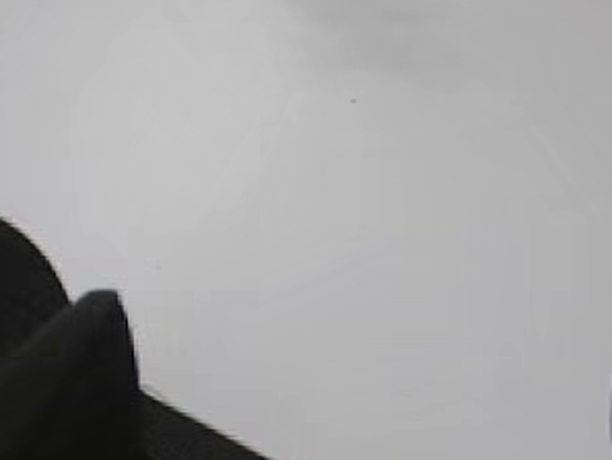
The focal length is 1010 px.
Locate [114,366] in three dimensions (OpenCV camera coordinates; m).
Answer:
(-0.020, 0.015, 0.113)

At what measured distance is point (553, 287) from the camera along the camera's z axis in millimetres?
308

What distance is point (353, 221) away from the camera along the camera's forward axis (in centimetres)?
31.4

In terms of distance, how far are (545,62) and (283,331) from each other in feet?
0.40

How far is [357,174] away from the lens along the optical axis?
12.48 inches

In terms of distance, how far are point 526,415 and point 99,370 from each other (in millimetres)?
215

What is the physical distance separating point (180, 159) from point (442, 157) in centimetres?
8.2

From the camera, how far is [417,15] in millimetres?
328

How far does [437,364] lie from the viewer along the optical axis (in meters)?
0.30

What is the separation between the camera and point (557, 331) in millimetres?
305

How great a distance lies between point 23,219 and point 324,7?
0.12m

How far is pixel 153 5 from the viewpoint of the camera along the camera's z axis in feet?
1.08

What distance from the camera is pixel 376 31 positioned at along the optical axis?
0.33 metres

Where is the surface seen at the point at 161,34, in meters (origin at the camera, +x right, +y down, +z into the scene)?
(-0.046, -0.063, 0.328)

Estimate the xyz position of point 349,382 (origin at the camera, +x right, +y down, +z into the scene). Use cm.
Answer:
(1.3, 4.5, 30.4)

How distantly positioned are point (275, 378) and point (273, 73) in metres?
0.10

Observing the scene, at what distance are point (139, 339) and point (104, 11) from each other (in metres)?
0.11

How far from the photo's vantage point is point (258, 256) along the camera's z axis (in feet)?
1.02
